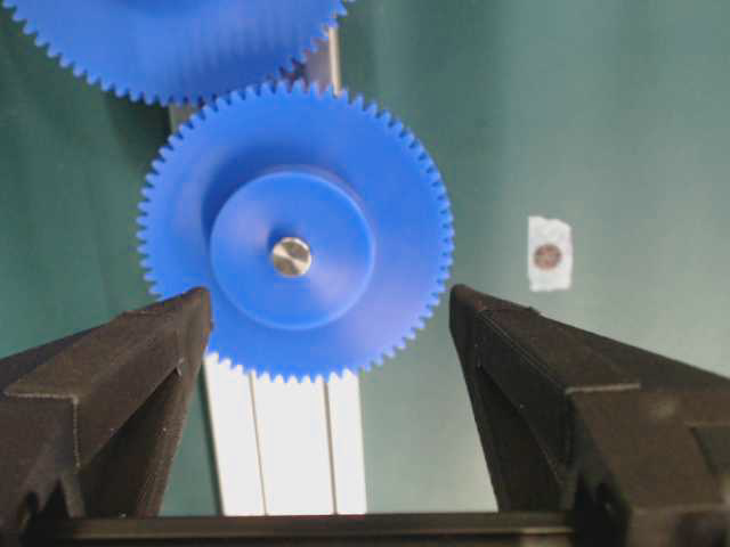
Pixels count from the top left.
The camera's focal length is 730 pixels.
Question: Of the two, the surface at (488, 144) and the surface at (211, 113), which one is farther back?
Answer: the surface at (488, 144)

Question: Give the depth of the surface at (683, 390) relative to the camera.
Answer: about 9.8 cm

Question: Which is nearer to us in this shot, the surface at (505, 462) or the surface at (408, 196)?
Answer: the surface at (505, 462)

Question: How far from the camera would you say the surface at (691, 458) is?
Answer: about 9.1 cm

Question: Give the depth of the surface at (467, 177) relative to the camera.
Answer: about 29.4 cm

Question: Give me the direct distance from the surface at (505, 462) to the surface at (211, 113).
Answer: about 13.5 cm

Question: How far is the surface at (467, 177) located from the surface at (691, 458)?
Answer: about 21.2 cm

